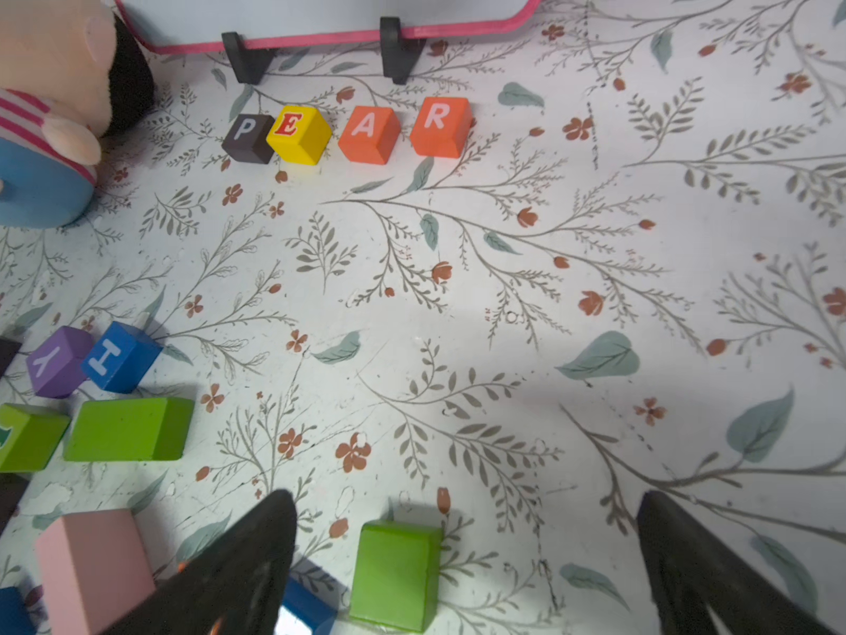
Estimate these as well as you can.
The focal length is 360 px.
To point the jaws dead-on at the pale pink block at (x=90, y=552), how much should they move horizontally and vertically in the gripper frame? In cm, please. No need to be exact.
left by 17, down by 7
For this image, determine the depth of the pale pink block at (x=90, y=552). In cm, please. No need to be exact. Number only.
16
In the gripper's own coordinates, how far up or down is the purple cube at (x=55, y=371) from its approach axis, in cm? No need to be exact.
down by 4
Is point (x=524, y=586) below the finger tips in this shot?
yes
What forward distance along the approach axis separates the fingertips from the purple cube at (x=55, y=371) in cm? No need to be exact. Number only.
11
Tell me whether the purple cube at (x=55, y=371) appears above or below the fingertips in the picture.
above
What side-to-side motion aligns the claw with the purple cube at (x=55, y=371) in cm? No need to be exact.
left by 25
